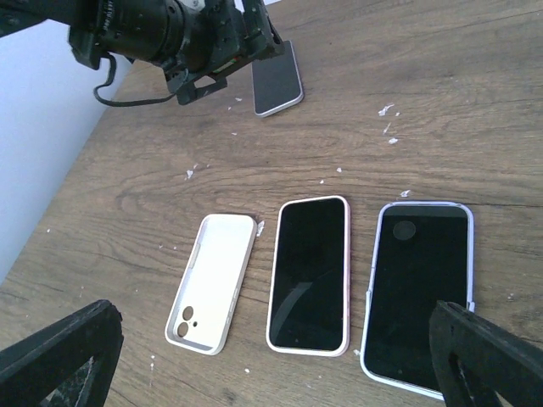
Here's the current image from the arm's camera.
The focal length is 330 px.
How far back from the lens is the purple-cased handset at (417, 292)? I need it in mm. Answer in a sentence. Measured from the camera, the purple-cased handset at (417, 292) is 263 mm away.
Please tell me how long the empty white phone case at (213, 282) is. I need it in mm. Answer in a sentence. The length of the empty white phone case at (213, 282) is about 154 mm.
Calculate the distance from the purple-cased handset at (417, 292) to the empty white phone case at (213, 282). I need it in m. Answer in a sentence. The empty white phone case at (213, 282) lies at a distance from the purple-cased handset at (417, 292) of about 0.211 m.
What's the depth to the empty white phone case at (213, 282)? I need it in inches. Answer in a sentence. The estimated depth of the empty white phone case at (213, 282) from the camera is 14.5 in.
